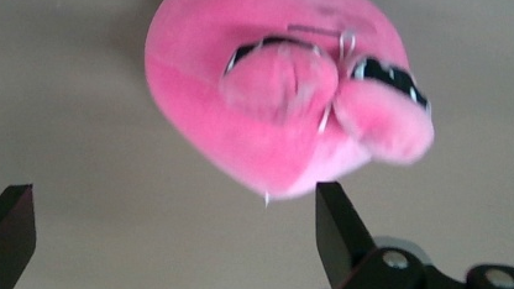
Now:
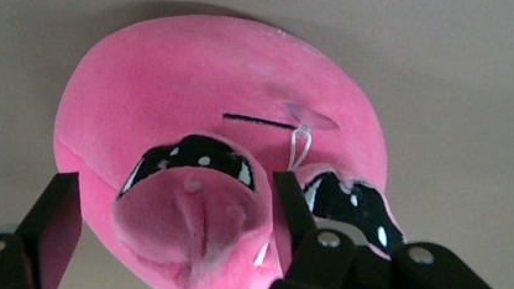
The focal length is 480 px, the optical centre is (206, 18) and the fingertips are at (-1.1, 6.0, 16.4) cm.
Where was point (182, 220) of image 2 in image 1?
[279, 75]
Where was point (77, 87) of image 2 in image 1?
[165, 16]
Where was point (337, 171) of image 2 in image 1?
[377, 58]
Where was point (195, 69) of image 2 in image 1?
out of view
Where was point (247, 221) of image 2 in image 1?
[324, 74]
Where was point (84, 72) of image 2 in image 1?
[170, 5]
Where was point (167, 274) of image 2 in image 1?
[270, 114]
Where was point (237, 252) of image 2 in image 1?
[317, 97]
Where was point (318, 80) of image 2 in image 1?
[354, 5]
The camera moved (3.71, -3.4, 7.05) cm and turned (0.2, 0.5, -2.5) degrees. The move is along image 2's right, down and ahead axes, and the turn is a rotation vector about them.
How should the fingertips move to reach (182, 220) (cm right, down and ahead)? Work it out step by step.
In image 1: (279, 75)
Lens distortion: small
Without the rotation = (279, 75) rotated by (-0.2, -0.5, 2.5) degrees = (272, 80)
Parallax in y = 80 - 220 = -140 px
Pixels from centre = 80 - 18 = 62 px
Depth = (focal length × move down - pixels from centre × move ahead) / parallax = (480 × (-3.4) - 62 × 7.05) / (-140) = (-1632 - 437.1) / (-140) = -2069.1 / (-140) = 14.8 cm
Right of the camera = (x - centre x) × depth / focal length = (182 - 206) × 14.8 / 480 = -0.7 cm
Down from the camera = (y - centre y) × depth / focal length = (220 - 18) × 14.8 / 480 = 6.2 cm
From the fingertips = (right, down, depth) - fingertips = (-0.7, 6.2, 14.8) - (-1.1, 6.0, 16.4) = (0.4, 0.2, -1.6) cm
Between the fingers? yes
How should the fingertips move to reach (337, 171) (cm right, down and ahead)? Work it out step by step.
In image 1: (377, 58)
Lens distortion: small
Without the rotation = (377, 58) rotated by (-0.2, -0.5, 2.5) degrees = (370, 67)
Parallax in y = 67 - 171 = -104 px
Pixels from centre = 67 - 18 = 49 px
Depth = (focal length × move down - pixels from centre × move ahead) / parallax = (480 × (-3.4) - 49 × 7.05) / (-104) = (-1632 - 345.45) / (-104) = -1977.45 / (-104) = 19.0 cm
Right of the camera = (x - centre x) × depth / focal length = (337 - 206) × 19.0 / 480 = 5.2 cm
Down from the camera = (y - centre y) × depth / focal length = (171 - 18) × 19.0 / 480 = 6.1 cm
From the fingertips = (right, down, depth) - fingertips = (5.2, 6.1, 19.0) - (-1.1, 6.0, 16.4) = (6.3, 0.1, 2.6) cm
Between the fingers? no
